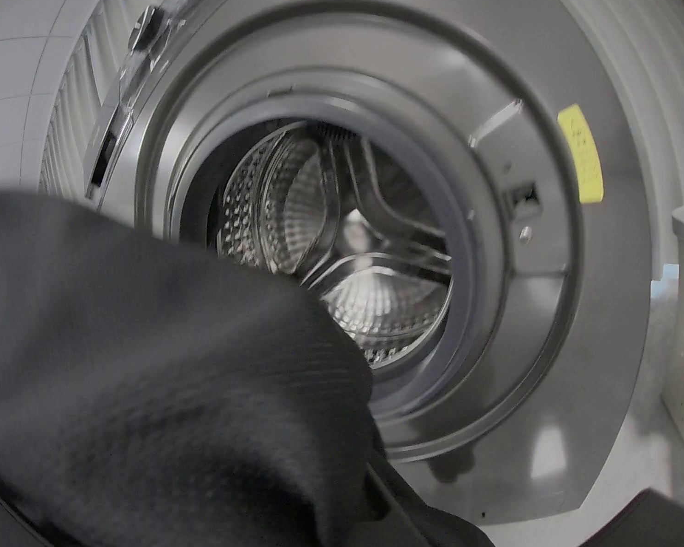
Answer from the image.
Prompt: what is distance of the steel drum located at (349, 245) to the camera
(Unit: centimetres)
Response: 49.2 centimetres.

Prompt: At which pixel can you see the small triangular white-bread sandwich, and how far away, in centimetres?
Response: The camera can't see the small triangular white-bread sandwich from here.

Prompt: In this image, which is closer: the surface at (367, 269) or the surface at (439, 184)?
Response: The surface at (439, 184).

